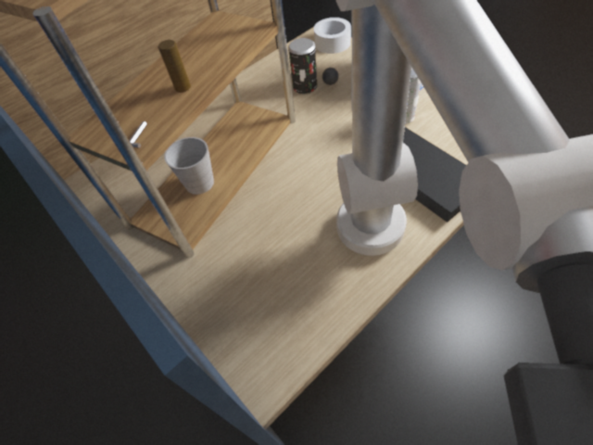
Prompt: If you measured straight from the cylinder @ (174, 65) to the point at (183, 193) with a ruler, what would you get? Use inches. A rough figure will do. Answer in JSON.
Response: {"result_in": 12}

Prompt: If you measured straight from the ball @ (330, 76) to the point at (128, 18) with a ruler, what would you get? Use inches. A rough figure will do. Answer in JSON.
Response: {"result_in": 23}

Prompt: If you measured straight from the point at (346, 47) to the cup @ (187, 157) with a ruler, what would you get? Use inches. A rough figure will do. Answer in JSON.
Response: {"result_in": 24}

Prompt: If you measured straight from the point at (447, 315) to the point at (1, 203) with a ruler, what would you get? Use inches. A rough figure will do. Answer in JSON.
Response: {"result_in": 81}

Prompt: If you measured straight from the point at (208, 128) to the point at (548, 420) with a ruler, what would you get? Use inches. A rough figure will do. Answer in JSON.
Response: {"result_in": 36}

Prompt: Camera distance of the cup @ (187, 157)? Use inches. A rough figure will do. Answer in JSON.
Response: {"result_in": 34}

